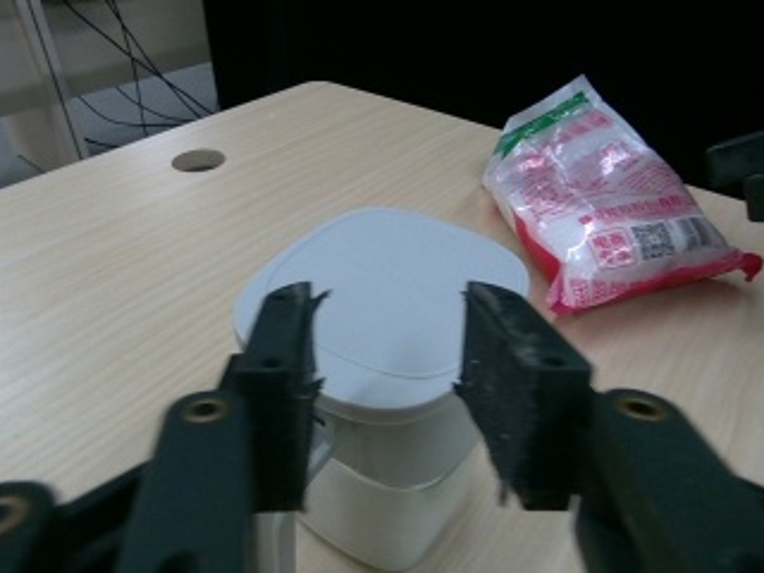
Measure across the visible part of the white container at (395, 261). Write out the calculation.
Actual span ≈ 12.5 cm
Edges: (311, 527), (407, 214)
Apparent span = √((407 - 311)² + (527 - 214)²) = 327 px
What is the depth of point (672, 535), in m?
0.047
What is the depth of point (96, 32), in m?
1.406
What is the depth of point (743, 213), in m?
0.419
